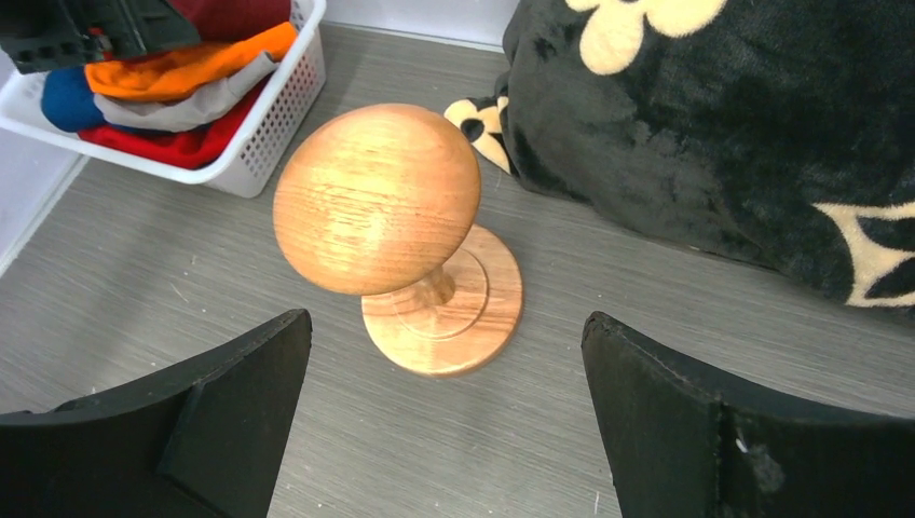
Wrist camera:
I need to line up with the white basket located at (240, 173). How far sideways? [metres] 0.217 metres to the left
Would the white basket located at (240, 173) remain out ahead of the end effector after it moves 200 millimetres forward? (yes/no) Yes
